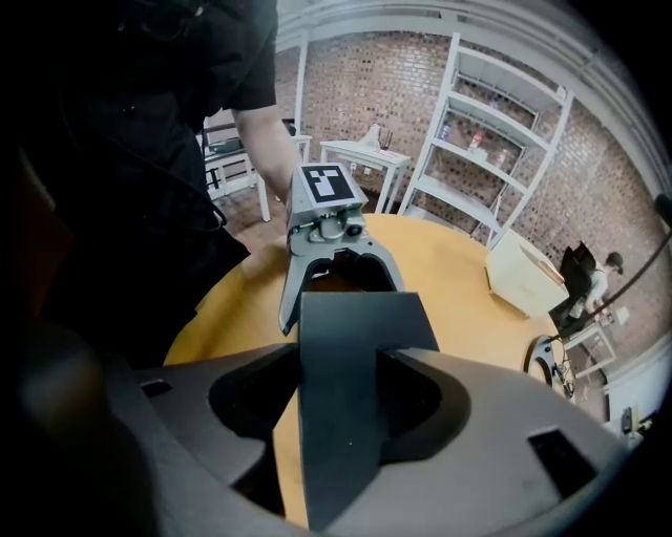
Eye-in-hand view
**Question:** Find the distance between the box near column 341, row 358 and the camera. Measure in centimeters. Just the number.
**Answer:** 9.9

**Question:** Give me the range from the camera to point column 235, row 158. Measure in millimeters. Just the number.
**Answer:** 1151

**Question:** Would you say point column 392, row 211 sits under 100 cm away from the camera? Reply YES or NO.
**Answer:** NO.

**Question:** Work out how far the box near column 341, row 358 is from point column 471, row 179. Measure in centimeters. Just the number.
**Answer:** 226.0

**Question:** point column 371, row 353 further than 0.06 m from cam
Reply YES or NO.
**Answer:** YES.

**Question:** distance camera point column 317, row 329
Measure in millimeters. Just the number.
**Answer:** 109

